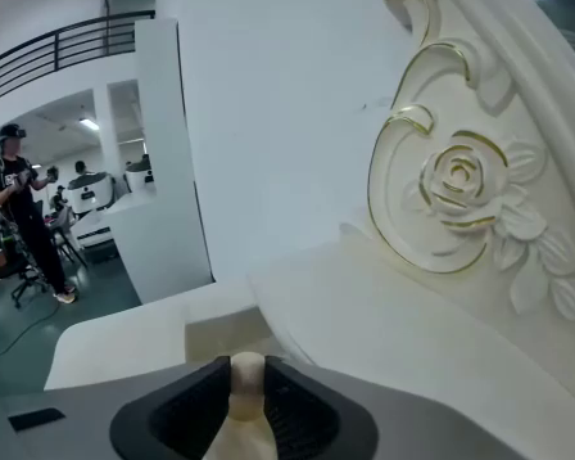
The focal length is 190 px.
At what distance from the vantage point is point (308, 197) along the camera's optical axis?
1.008 ft

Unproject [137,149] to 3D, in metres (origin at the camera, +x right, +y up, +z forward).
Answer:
(-2.574, 1.540, 2.707)

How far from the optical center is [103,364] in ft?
0.453

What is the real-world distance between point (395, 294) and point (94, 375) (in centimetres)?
36.2

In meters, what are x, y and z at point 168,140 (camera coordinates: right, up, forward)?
(-0.678, 0.557, 0.969)

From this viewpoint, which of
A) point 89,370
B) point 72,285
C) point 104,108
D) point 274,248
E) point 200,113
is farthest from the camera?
point 104,108

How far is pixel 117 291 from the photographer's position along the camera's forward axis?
1.354 m

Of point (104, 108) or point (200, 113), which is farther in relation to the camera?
point (104, 108)

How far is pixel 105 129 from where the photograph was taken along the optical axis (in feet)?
6.069

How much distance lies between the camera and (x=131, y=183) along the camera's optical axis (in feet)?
6.057

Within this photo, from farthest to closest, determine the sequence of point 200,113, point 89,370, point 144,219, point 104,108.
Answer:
point 104,108, point 144,219, point 200,113, point 89,370

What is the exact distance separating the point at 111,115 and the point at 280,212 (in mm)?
3256

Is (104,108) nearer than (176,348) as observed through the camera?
No

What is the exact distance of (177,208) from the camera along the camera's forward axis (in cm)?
111.7

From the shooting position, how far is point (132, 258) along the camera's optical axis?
1029 mm

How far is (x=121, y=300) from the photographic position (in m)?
1.267

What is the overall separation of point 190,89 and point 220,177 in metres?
0.576

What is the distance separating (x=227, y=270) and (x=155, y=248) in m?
0.642

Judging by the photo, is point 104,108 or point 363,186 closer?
point 363,186

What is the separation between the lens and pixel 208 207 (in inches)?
36.99

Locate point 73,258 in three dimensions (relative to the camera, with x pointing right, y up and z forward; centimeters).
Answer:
(-271.9, -28.4, 153.0)

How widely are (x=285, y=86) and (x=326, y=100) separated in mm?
99

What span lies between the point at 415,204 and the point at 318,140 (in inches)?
6.34
